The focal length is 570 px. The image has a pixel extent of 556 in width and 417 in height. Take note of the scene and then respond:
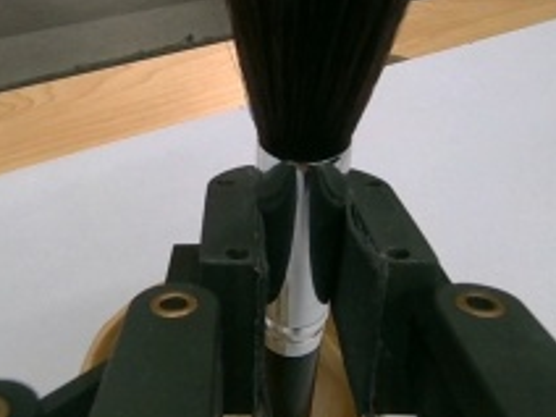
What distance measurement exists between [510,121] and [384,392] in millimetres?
324

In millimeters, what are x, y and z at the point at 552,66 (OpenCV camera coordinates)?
(199, -104, 424)

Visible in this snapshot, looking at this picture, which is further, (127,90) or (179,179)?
(127,90)

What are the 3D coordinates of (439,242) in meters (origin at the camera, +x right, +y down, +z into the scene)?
(0.079, 0.016, 0.289)

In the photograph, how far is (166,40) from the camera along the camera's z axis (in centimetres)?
149.8

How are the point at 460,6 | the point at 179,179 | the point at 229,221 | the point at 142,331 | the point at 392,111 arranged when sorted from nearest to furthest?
the point at 142,331 → the point at 229,221 → the point at 179,179 → the point at 392,111 → the point at 460,6

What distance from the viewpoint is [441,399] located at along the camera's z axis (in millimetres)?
72

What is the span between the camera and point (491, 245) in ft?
0.960

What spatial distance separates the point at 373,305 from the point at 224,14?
5.451 ft

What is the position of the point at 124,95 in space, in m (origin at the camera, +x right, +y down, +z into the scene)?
(-0.101, -0.074, 0.366)

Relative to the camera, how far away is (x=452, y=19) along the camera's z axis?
49.5 centimetres

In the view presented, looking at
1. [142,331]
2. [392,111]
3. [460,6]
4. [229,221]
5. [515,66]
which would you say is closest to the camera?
[142,331]

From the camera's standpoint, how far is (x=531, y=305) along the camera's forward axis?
27.0 centimetres

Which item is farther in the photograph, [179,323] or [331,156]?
[331,156]

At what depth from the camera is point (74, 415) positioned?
64mm

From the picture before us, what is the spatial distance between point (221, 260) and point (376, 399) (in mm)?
31

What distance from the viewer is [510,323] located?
0.068 meters

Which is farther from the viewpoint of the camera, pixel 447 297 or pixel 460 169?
pixel 460 169

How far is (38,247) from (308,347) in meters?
0.185

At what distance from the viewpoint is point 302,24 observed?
0.071m

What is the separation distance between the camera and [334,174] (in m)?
0.087

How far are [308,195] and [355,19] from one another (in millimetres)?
27

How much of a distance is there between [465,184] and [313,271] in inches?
9.81
